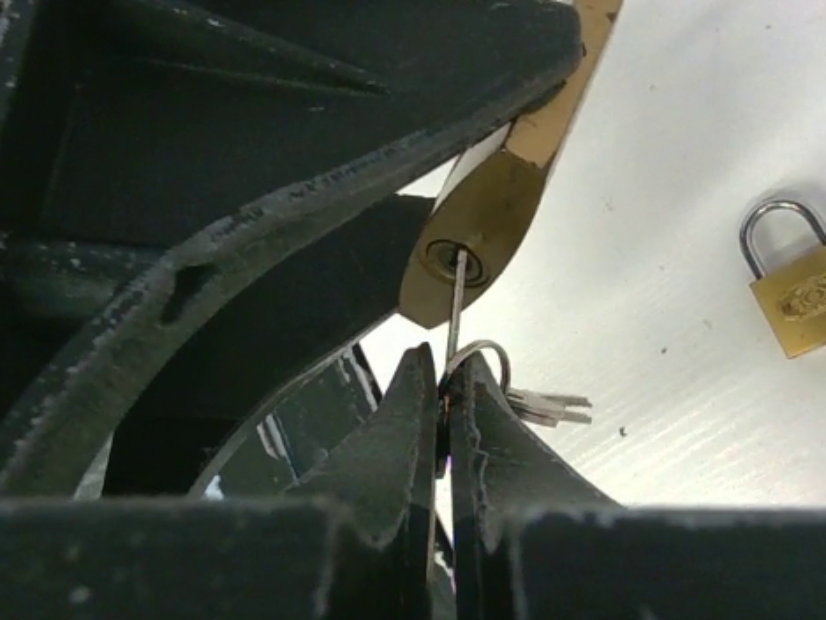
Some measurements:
Q: which way does the key at <455, 302> need to move to get to the smaller padlock at <811, 295>? left or right? Format: JSON
A: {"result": "right"}
Q: Using the smaller padlock at <811, 295> as the baseline, is the key at <455, 302> farther from the camera or closer to it? Format: JSON
A: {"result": "closer"}
